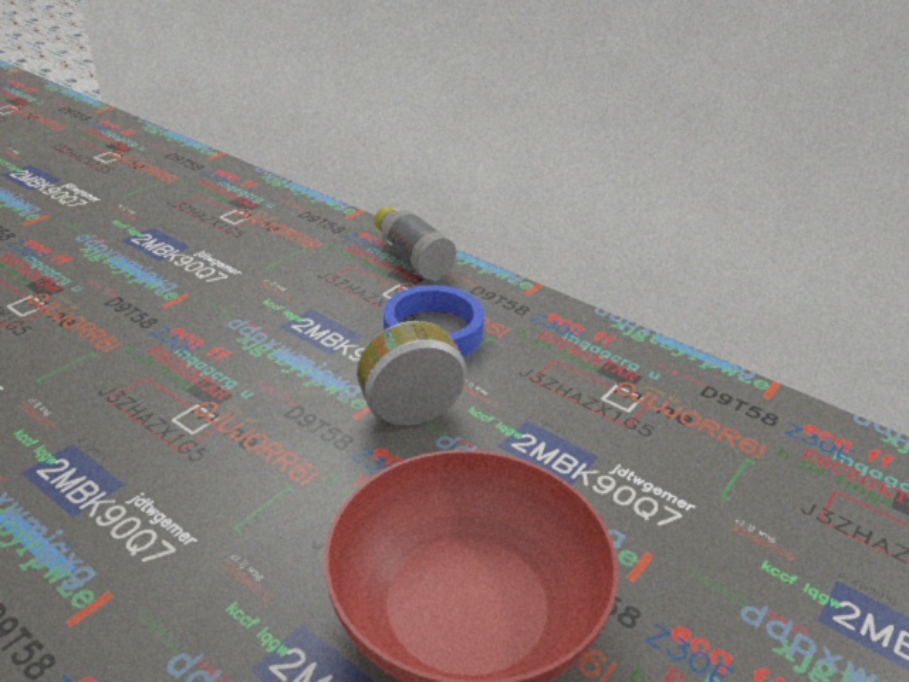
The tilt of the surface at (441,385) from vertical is 0°.
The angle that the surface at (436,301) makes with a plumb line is 0°.
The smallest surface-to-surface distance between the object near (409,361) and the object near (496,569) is 0.089 m.
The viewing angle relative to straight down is 55°.
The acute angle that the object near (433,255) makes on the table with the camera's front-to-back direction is 36°.
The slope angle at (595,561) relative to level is 64°.
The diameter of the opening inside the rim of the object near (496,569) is 0.172 m.
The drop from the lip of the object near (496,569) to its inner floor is 0.050 m.
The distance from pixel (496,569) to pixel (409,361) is 0.171 m.
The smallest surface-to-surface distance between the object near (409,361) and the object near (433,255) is 0.182 m.
